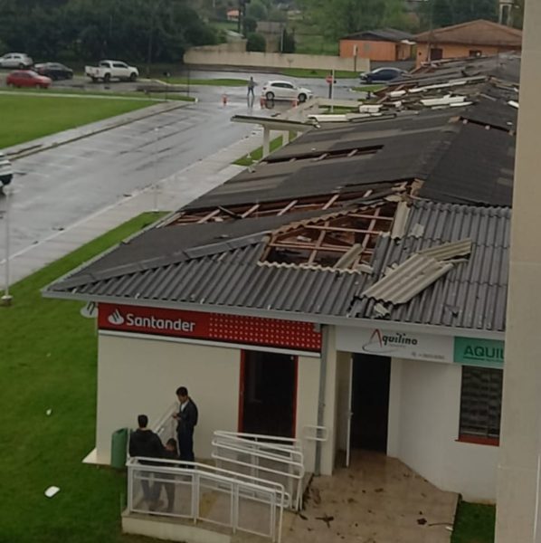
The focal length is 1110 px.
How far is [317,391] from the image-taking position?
14312 millimetres

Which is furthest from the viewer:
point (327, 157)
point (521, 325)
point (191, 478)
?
point (327, 157)

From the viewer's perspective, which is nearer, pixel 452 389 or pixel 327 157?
pixel 452 389

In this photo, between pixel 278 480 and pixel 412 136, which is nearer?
pixel 278 480

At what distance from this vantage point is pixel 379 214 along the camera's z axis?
1750cm

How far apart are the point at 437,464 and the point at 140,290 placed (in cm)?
449

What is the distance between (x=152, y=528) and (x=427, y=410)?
383 cm

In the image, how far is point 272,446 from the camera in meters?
14.0

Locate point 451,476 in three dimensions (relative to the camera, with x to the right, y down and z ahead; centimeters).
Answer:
(233, 264, 1428)

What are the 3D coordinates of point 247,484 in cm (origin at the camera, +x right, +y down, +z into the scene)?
(-27, 248, 1291)

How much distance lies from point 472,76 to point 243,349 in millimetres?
30616

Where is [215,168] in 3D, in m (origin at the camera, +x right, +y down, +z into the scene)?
(-2.16, -4.05, 43.78)

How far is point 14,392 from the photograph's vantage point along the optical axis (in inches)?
722

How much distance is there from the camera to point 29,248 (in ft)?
94.0

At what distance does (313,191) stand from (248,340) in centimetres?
627

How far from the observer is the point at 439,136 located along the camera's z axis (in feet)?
81.9

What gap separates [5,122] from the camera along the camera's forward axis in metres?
55.4

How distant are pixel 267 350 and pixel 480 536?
3.51 metres

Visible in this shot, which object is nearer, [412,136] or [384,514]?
[384,514]

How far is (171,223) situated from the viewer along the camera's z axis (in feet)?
63.6

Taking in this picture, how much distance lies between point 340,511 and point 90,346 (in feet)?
28.1

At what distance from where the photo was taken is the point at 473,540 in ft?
43.4

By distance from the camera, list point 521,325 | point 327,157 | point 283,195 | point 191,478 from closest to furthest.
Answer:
1. point 521,325
2. point 191,478
3. point 283,195
4. point 327,157
